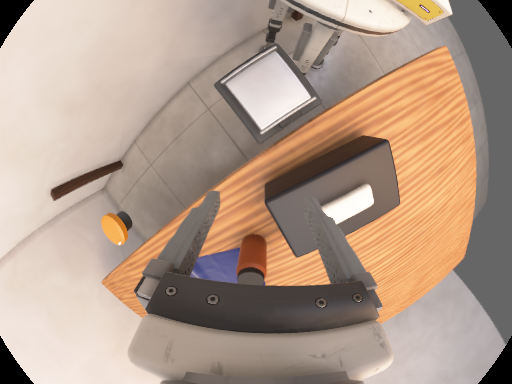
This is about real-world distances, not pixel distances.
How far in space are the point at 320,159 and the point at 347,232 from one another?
15.6cm

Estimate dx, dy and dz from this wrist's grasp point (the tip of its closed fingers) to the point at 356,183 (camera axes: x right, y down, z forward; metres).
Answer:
(0.170, -0.025, 0.108)

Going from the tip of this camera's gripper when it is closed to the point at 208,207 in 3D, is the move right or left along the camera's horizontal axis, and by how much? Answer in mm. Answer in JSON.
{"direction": "left", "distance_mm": 43}

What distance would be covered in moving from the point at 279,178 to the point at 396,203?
259mm

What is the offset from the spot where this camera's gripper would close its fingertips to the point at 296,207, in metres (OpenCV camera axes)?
(0.063, 0.017, 0.129)

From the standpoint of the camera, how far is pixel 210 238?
451mm

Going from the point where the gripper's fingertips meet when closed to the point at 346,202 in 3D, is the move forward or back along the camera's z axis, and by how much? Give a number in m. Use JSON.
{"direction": "forward", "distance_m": 0.103}

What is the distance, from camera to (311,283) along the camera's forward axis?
1.652 ft

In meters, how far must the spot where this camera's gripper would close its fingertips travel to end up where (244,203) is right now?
0.24

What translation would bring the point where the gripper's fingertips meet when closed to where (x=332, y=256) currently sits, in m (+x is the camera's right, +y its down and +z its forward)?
(0.039, 0.028, -0.075)

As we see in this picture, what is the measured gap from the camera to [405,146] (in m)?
0.33

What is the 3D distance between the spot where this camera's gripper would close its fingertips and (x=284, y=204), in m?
0.14

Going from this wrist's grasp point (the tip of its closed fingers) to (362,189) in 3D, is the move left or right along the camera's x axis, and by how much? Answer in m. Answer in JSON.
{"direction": "right", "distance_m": 0.176}

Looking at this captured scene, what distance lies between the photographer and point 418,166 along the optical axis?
0.35 m

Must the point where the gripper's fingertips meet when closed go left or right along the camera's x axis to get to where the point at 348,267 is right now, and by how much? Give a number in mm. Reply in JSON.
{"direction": "right", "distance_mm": 42}

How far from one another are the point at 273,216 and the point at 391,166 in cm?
24.4

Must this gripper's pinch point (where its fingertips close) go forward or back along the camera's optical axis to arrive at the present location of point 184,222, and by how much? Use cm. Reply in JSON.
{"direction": "back", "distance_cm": 5.9}

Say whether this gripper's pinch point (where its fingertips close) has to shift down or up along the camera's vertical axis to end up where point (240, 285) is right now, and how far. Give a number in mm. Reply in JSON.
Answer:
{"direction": "down", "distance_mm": 24}

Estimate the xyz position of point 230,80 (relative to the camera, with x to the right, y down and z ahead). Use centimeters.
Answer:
(-4.7, -20.8, 28.2)

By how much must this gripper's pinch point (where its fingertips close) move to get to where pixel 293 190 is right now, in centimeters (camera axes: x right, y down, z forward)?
(5.5, -1.2, 11.9)
